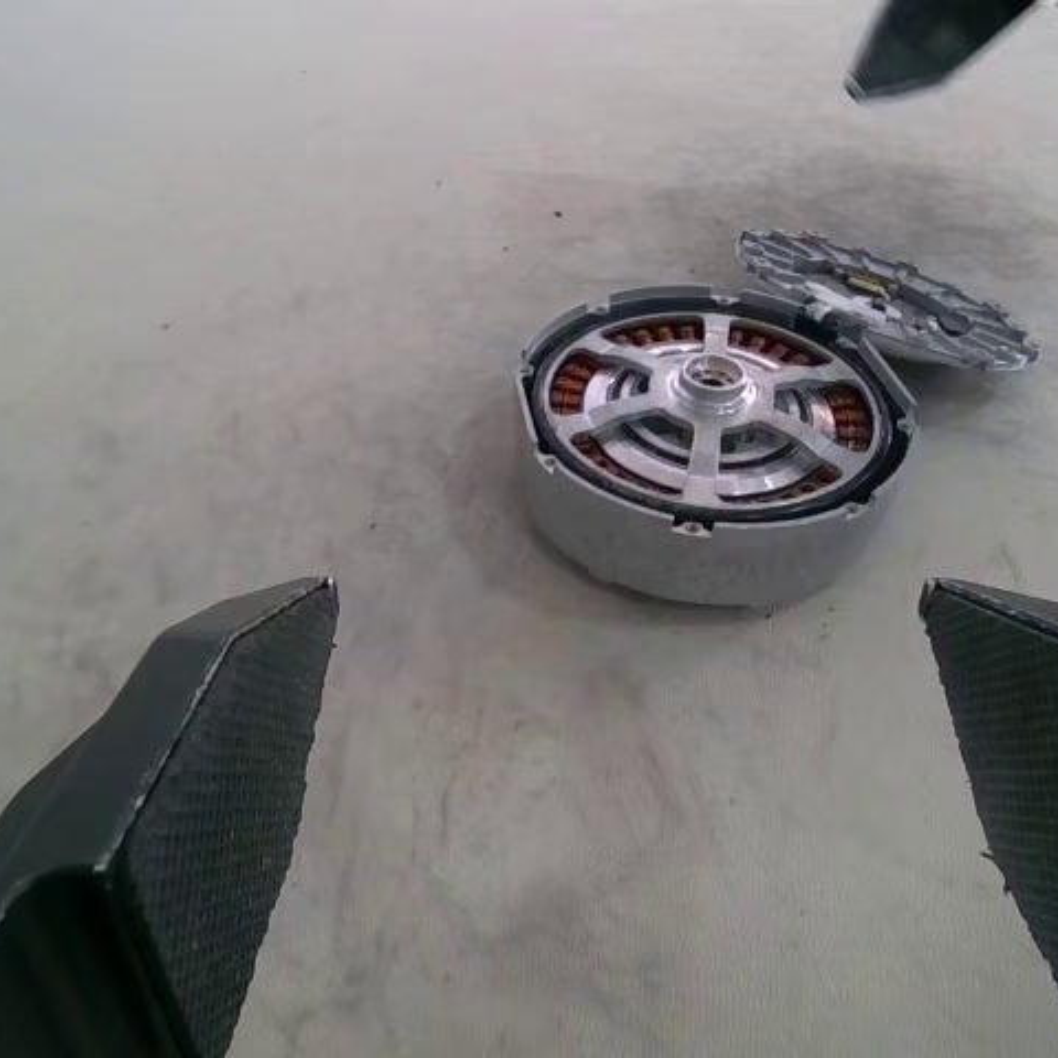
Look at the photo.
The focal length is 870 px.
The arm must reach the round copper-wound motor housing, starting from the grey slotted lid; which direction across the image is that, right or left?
Left

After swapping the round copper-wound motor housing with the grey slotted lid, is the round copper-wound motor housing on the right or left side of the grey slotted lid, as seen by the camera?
Right

